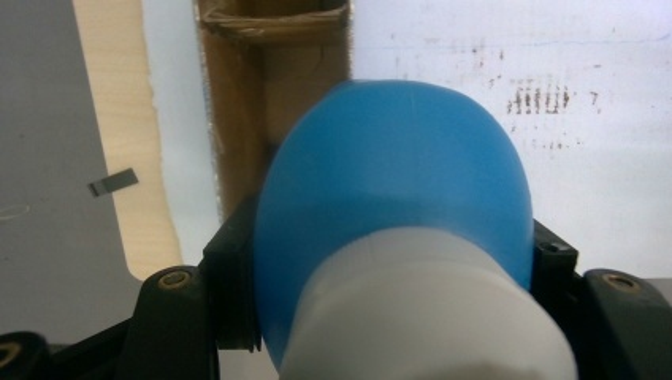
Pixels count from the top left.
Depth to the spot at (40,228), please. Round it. 44 in
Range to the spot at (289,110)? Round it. 16 in
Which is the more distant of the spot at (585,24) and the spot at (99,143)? the spot at (99,143)
